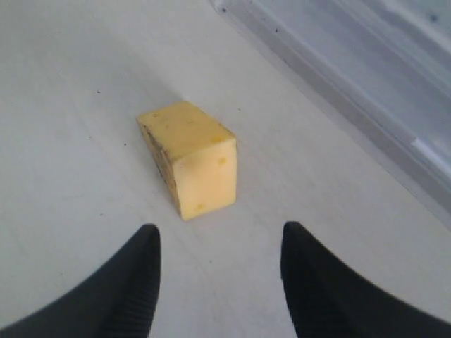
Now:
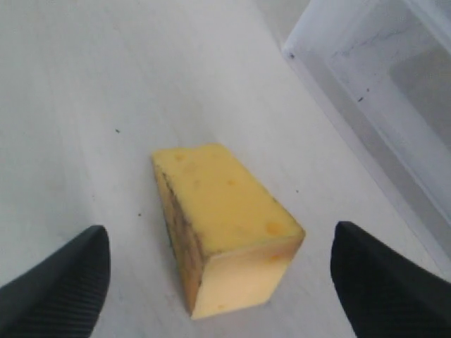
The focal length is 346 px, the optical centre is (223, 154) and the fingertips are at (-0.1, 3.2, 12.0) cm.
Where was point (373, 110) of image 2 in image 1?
[287, 36]
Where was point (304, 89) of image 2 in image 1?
[236, 34]
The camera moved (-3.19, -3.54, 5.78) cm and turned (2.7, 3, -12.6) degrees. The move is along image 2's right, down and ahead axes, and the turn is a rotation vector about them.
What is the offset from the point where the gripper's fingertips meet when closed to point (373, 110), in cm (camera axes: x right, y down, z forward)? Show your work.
Same point in image 1: (287, 36)
Lens distortion: small
With the camera's turn undone = (287, 36) rotated by (-2.7, -3, 12.6) degrees = (290, 69)
Parallax in x = 290 - 373 = -83 px
Pixels from centre = 290 - 223 = 67 px
Depth = (focal length * move right - pixels from centre * move ahead) / parallax = (346 * (-3.19) - 67 * 5.78) / (-83) = (-1103.74 - 387.26) / (-83) = -1491 / (-83) = 18.0 cm
Right of the camera = (x - centre x) * depth / focal length = (373 - 223) * 18.0 / 346 = 7.8 cm
Down from the camera = (y - centre y) * depth / focal length = (110 - 154) * 18.0 / 346 = -2.3 cm
From the fingertips = (right, down, depth) - fingertips = (7.8, -2.3, 18.0) - (-0.1, 3.2, 12.0) = (7.9, -5.5, 6.0) cm
Would the fingertips close on that exact spot? no
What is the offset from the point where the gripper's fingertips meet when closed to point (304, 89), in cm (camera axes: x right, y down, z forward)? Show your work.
Same point in image 1: (236, 34)
Lens distortion: small
With the camera's turn undone = (236, 34) rotated by (-2.7, -3, 12.6) degrees = (242, 56)
Parallax in x = 242 - 304 = -62 px
Pixels from centre = 242 - 223 = 19 px
Depth = (focal length * move right - pixels from centre * move ahead) / parallax = (346 * (-3.19) - 19 * 5.78) / (-62) = (-1103.74 - 109.82) / (-62) = -1213.56 / (-62) = 19.6 cm
Right of the camera = (x - centre x) * depth / focal length = (304 - 223) * 19.6 / 346 = 4.6 cm
Down from the camera = (y - centre y) * depth / focal length = (89 - 154) * 19.6 / 346 = -3.7 cm
From the fingertips = (right, down, depth) - fingertips = (4.6, -3.7, 19.6) - (-0.1, 3.2, 12.0) = (4.7, -6.9, 7.6) cm
Would the fingertips close on that exact spot? no
